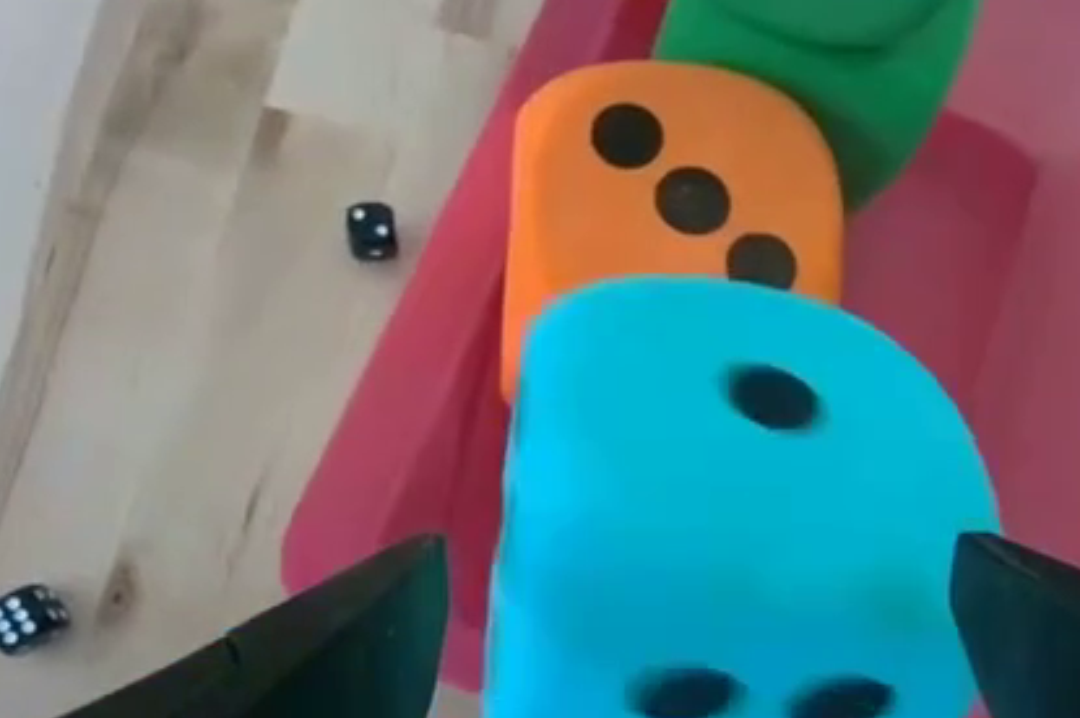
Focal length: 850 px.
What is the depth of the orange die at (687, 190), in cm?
20.5
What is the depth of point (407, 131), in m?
0.272
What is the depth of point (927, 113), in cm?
22.7
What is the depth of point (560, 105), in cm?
19.7
